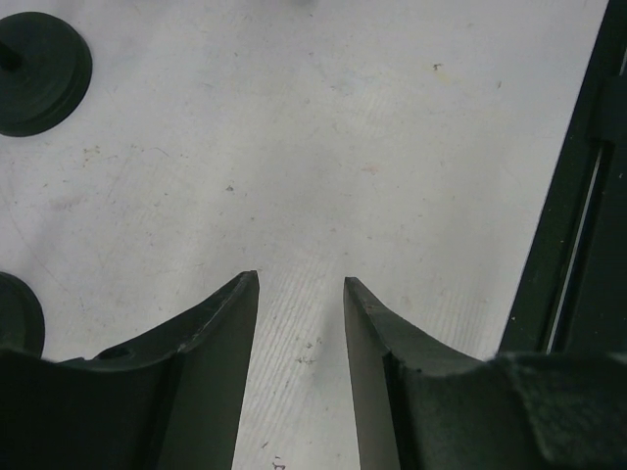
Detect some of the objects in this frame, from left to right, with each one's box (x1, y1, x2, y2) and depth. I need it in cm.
- black round base: [0, 12, 92, 136], 32.2 cm
- black metal rail: [501, 0, 627, 352], 26.3 cm

